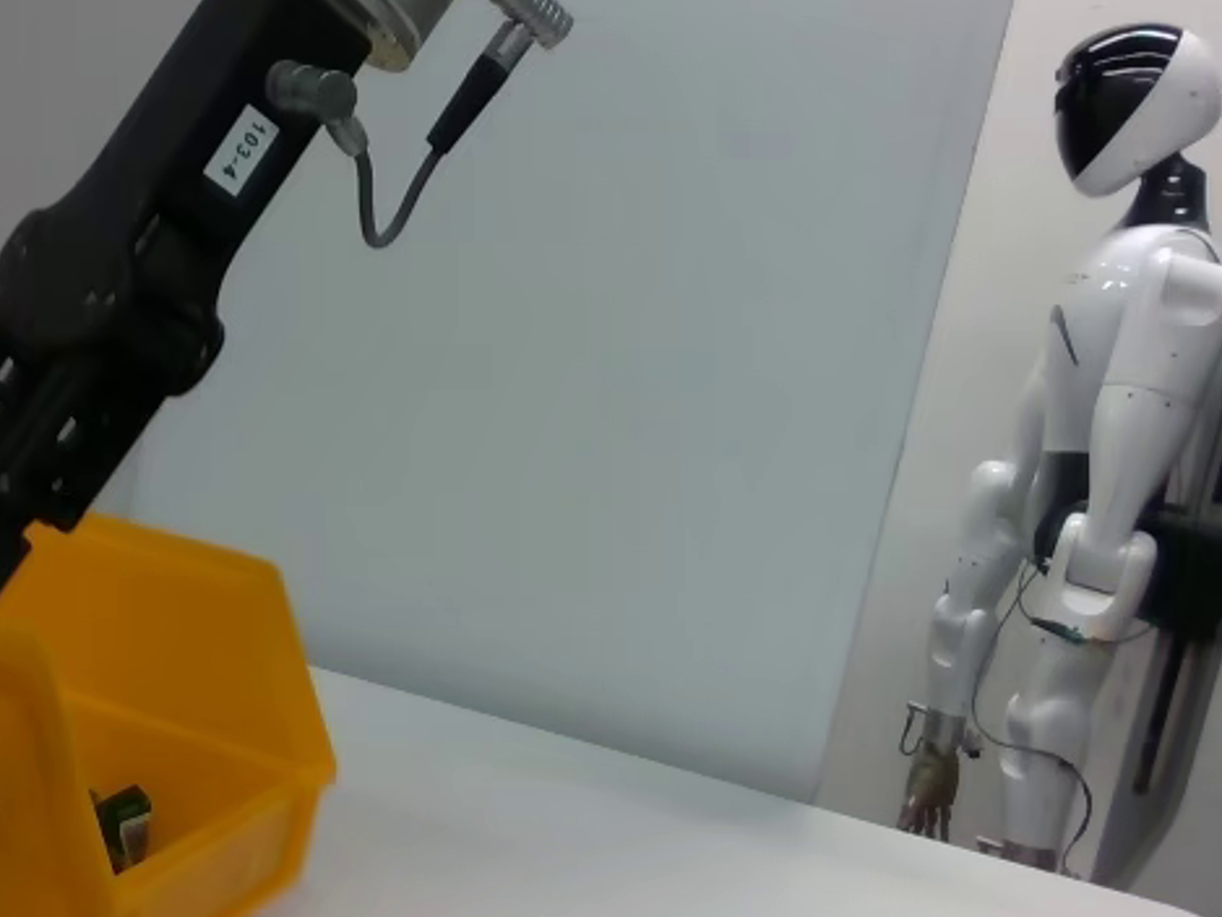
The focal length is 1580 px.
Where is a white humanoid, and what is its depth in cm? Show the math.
Pixel: (1147, 306)
Edge pixels: (1005, 805), (1186, 32)
Apparent size = √((1186 - 1005)² + (805 - 32)²) = 794 px
Actual size ≈ 97.2 cm
Depth = focal length × actual size / apparent size = 1580 × 97.2 / 794 = 193.4 cm
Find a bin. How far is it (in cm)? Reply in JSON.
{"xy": [139, 660], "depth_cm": 52.9}
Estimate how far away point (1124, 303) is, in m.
1.900
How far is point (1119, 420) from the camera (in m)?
1.879
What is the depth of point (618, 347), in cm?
83.6
